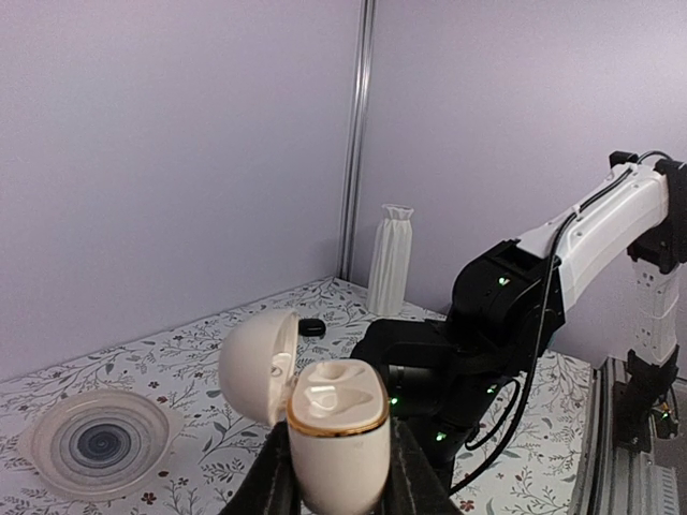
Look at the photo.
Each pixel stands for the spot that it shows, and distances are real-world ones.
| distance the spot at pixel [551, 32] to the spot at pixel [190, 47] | 28.8 inches |
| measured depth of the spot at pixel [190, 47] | 21.1 inches |
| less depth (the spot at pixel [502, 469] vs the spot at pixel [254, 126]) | The spot at pixel [502, 469] |
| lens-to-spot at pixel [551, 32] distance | 23.8 inches |
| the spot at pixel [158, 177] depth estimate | 22.2 inches |
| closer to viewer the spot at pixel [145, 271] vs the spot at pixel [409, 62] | The spot at pixel [145, 271] |
